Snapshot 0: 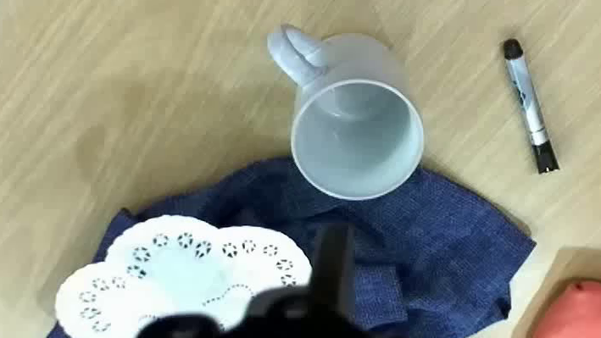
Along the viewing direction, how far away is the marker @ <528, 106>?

It's 0.512 m away.

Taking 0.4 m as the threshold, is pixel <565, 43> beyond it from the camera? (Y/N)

Y

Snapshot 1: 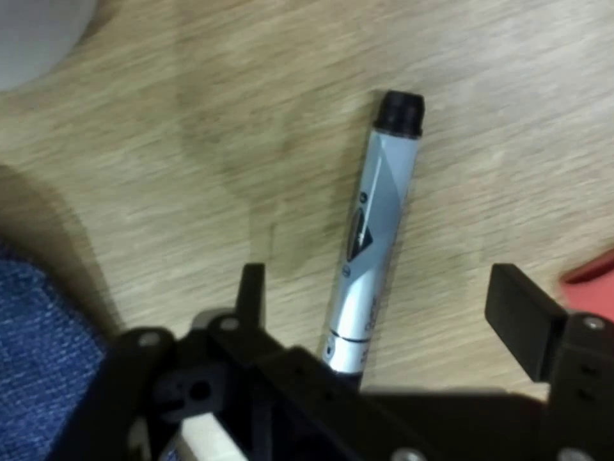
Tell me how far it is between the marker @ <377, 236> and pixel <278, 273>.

That's roughly 0.041 m.

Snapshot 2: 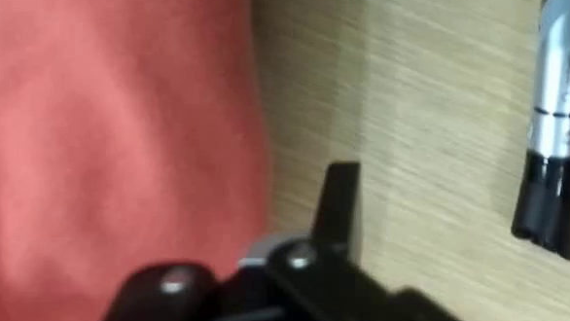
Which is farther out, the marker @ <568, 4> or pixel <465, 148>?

Pixel <465, 148> is further.

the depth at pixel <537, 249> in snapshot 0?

The depth is 0.598 m.

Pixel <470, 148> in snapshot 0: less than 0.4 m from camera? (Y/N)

N

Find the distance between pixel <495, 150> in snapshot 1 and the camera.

The camera is 0.163 m from pixel <495, 150> in snapshot 1.

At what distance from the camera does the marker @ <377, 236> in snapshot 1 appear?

Estimated at 0.153 m.

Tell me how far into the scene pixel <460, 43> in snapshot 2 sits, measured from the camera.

Roughly 0.207 m from the viewpoint.

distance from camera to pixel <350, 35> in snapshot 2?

It's 0.216 m away.

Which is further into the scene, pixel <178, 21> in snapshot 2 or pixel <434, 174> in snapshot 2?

Pixel <434, 174> in snapshot 2 is deeper.

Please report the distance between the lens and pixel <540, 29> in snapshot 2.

Around 0.189 m.

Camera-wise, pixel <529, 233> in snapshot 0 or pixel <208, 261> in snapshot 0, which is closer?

Pixel <208, 261> in snapshot 0, by the look of it.

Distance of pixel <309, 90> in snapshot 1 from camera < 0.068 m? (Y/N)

N

